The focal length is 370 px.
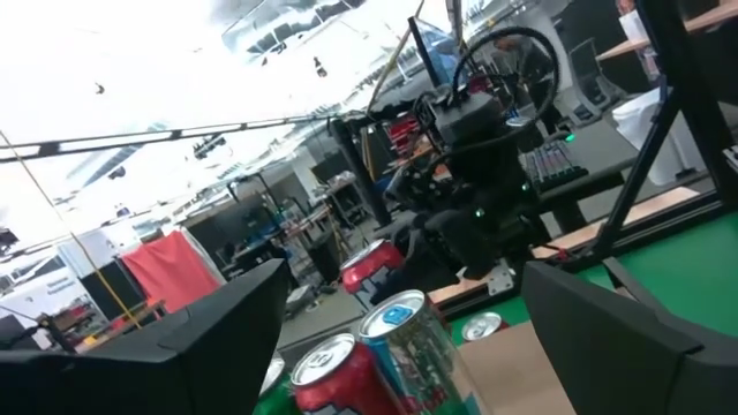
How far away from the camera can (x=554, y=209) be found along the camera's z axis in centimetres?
99.3

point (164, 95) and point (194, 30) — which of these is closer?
point (194, 30)

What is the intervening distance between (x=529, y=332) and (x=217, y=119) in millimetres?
4692

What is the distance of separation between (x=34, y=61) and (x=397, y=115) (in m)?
3.302

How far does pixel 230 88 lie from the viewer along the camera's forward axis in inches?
168.65

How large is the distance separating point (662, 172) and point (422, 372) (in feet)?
10.721

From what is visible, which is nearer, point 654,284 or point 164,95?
point 654,284

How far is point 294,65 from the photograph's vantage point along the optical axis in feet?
14.427

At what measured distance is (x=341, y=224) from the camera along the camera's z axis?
5.278 meters

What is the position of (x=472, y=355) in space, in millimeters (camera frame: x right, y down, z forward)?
(105, 152, 391)

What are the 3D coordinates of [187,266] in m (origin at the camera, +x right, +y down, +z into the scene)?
(-2.433, 0.735, 4.887)

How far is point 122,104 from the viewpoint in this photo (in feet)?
12.026

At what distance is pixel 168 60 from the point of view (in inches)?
143.70

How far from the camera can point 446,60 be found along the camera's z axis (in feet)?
3.704

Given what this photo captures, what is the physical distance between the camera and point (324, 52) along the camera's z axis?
439.5cm

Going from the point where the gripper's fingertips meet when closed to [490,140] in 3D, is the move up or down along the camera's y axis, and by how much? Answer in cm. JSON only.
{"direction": "up", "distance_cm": 8.8}

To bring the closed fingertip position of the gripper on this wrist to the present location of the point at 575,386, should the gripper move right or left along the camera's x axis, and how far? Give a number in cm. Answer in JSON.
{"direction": "right", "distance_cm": 3.6}

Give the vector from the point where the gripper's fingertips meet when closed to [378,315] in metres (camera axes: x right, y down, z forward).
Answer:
(-0.005, 0.056, 0.158)

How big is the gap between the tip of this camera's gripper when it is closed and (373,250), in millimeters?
243

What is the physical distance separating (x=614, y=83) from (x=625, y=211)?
365.9 cm

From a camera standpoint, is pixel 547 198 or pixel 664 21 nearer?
pixel 664 21

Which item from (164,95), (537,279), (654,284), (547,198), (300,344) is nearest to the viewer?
(537,279)

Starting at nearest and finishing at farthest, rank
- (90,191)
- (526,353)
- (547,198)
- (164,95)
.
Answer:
(526,353), (547,198), (164,95), (90,191)

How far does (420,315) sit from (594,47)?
4.279m

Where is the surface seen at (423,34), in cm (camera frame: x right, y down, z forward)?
(13.7, -47.2, 99.0)

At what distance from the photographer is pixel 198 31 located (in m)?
3.604

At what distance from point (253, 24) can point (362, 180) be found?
132.21 inches
